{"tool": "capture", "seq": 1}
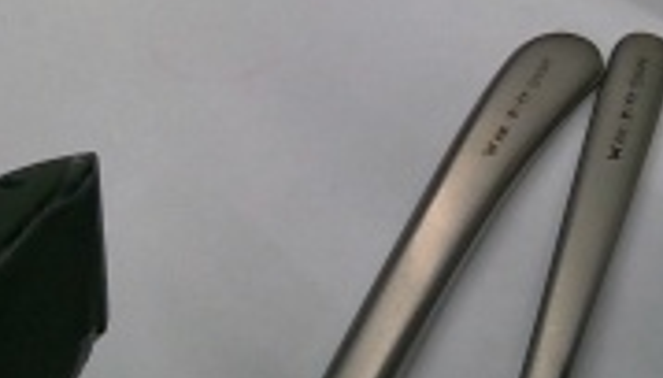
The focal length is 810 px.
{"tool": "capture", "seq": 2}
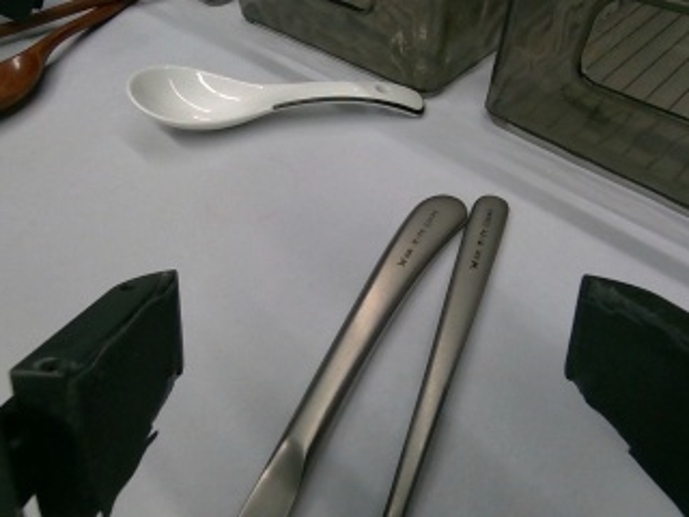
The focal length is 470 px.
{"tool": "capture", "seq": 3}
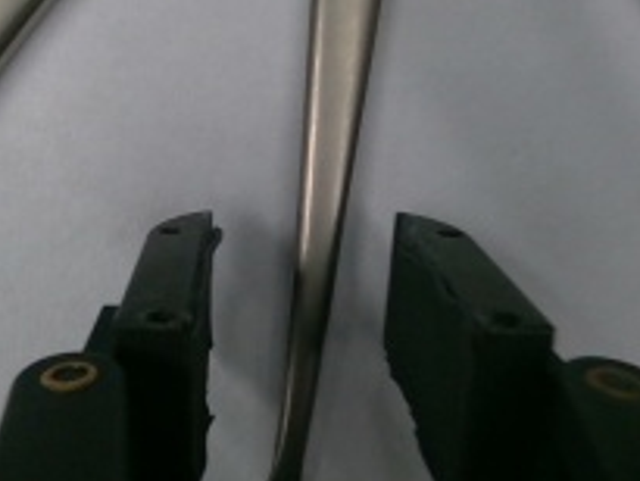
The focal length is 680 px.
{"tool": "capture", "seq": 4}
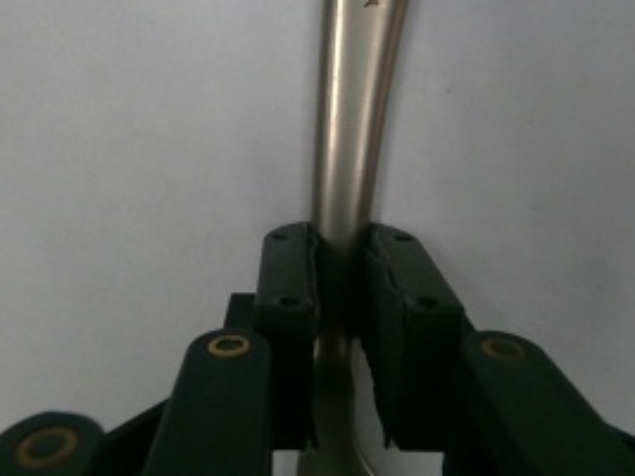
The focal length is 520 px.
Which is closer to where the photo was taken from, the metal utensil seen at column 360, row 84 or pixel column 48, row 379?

the metal utensil seen at column 360, row 84

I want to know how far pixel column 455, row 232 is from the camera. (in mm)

105 millimetres

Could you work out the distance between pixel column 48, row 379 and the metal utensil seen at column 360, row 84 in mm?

90 millimetres

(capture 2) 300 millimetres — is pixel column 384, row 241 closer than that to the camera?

yes

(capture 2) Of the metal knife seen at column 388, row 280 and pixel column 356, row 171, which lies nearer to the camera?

the metal knife seen at column 388, row 280

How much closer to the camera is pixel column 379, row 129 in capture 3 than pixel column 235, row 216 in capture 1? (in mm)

50 millimetres

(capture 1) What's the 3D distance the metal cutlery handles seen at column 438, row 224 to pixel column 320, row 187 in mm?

26 millimetres

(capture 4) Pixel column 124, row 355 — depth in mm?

109 millimetres

